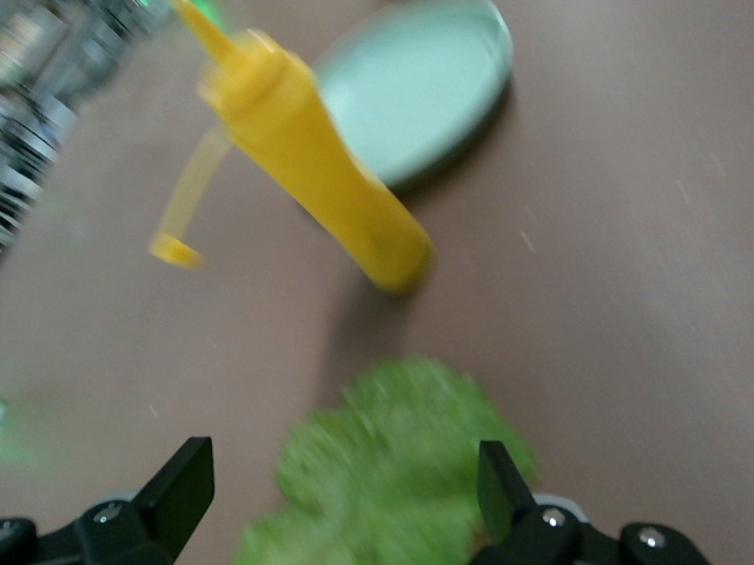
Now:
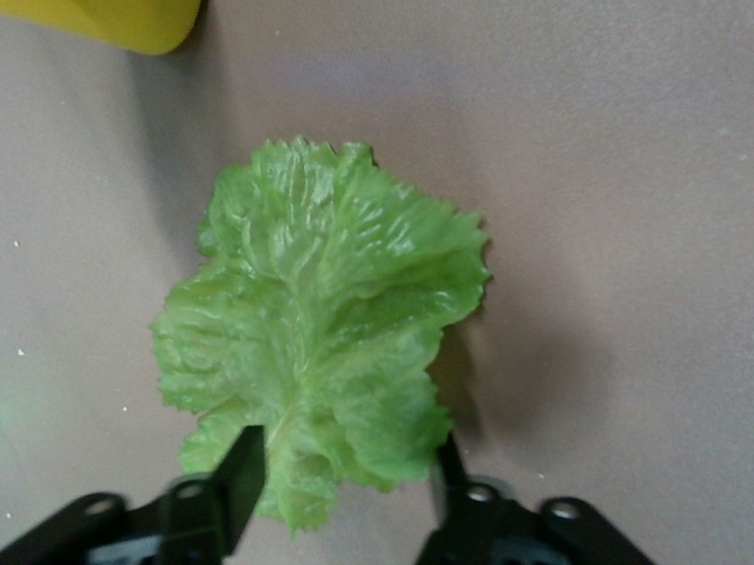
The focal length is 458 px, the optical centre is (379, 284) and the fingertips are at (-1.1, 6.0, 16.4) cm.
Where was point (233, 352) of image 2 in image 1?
[332, 470]
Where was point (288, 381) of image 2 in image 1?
[356, 507]
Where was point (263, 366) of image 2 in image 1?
[346, 487]
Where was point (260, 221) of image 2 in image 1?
[392, 394]
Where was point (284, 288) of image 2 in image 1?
[385, 442]
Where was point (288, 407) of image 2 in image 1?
[343, 531]
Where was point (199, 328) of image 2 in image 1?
[319, 444]
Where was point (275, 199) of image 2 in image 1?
[406, 385]
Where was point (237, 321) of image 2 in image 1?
[344, 452]
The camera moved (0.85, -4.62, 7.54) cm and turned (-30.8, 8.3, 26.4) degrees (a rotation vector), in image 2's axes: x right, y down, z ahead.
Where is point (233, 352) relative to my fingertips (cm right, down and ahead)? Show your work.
Match in image 1: (332, 470)
Lens distortion: small
With the camera's turn undone = (332, 470) rotated by (30.8, -8.3, -26.4) degrees = (299, 239)
Disparity in y = 239 - 352 = -113 px
Pixels from centre = 239 - 284 = -45 px
Depth = (focal length * move down - pixels from centre * move ahead) / disparity = (458 * (-4.62) - (-45) * 7.54) / (-113) = (-2115.96 - (-339.3)) / (-113) = -1776.66 / (-113) = 15.7 cm
Right of the camera = (x - centre x) * depth / focal length = (233 - 379) * 15.7 / 458 = -5.0 cm
Down from the camera = (y - centre y) * depth / focal length = (352 - 284) * 15.7 / 458 = 2.3 cm
From the fingertips = (right, down, depth) - fingertips = (-5.0, 2.3, 15.7) - (-1.1, 6.0, 16.4) = (-3.9, -3.7, -0.7) cm
Between the fingers? no
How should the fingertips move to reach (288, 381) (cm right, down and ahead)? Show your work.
Match in image 1: (356, 507)
Lens distortion: small
With the camera's turn undone = (356, 507) rotated by (30.8, -8.3, -26.4) degrees = (334, 256)
Disparity in y = 256 - 381 = -125 px
Pixels from centre = 256 - 284 = -28 px
Depth = (focal length * move down - pixels from centre * move ahead) / disparity = (458 * (-4.62) - (-28) * 7.54) / (-125) = (-2115.96 - (-211.12)) / (-125) = -1904.84 / (-125) = 15.2 cm
Right of the camera = (x - centre x) * depth / focal length = (288 - 379) * 15.2 / 458 = -3.0 cm
Down from the camera = (y - centre y) * depth / focal length = (381 - 284) * 15.2 / 458 = 3.2 cm
From the fingertips = (right, down, depth) - fingertips = (-3.0, 3.2, 15.2) - (-1.1, 6.0, 16.4) = (-1.9, -2.8, -1.2) cm
Between the fingers? no
